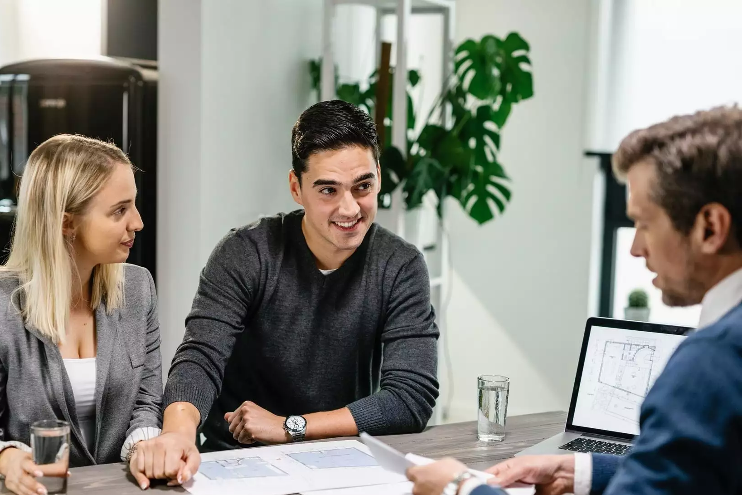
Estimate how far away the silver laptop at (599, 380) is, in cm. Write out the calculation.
Opposite edges: (517, 455), (693, 329)
Real size ≈ 42.6 cm
Apparent size = √((693 - 517)² + (455 - 329)²) = 216 px
Focal length ≈ 990 px
Depth = focal length × real size / apparent size = 990 × 42.6 / 216 = 195.2 cm
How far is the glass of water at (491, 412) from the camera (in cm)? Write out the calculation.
Opposite edges: (493, 375), (492, 441)
Real size ≈ 13.2 cm
Apparent size = √((493 - 492)² + (441 - 375)²) = 66 px
Depth = focal length × real size / apparent size = 990 × 13.2 / 66 = 198.0 cm
